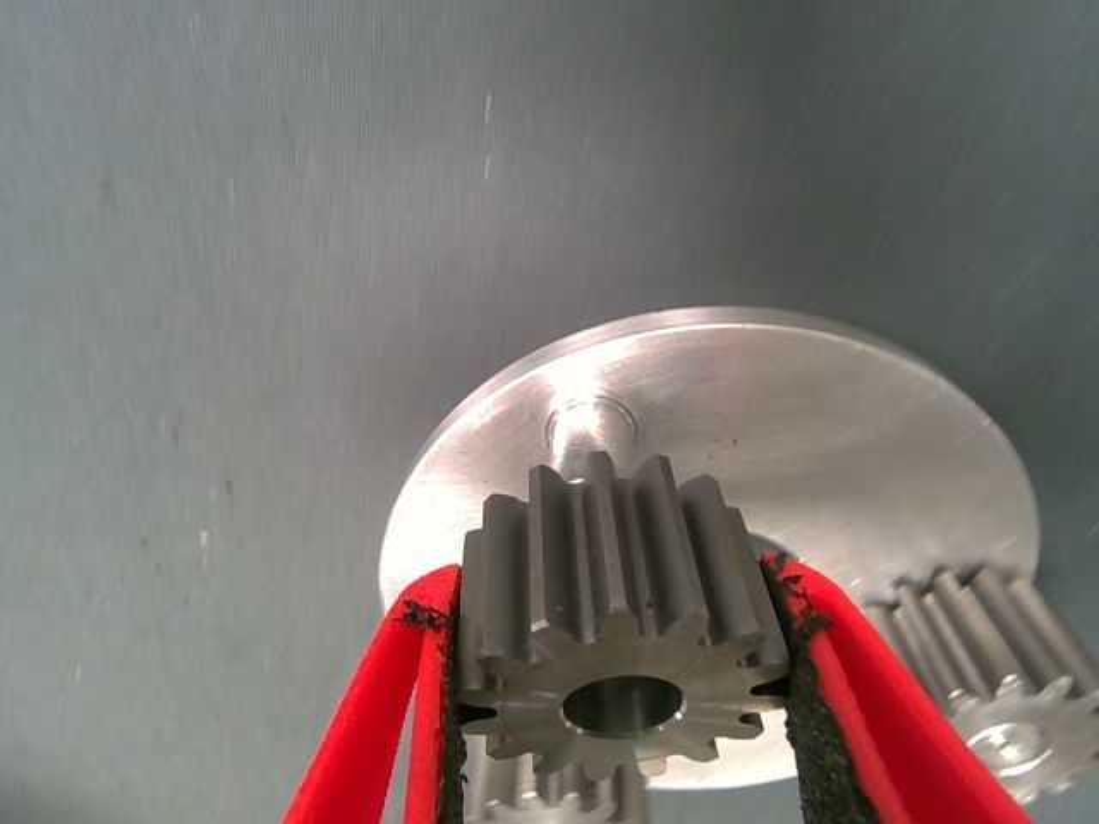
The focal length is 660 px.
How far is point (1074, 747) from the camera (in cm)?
13.1
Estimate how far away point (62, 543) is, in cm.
15.3
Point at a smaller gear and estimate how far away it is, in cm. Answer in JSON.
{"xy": [608, 617], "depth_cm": 7.3}
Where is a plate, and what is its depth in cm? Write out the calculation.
Position in the image: (825, 430)
Opposite edges: (419, 457), (1015, 454)
Span in pixels = √((1015 - 419)² + (457 - 454)²) = 596 px
True span ≈ 11.8 cm
Depth = focal length · true span / span in pixels = 660 · 11.8 / 596 = 13.1 cm
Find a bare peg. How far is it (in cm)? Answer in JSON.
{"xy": [588, 423], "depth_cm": 11.8}
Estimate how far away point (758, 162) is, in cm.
10.4
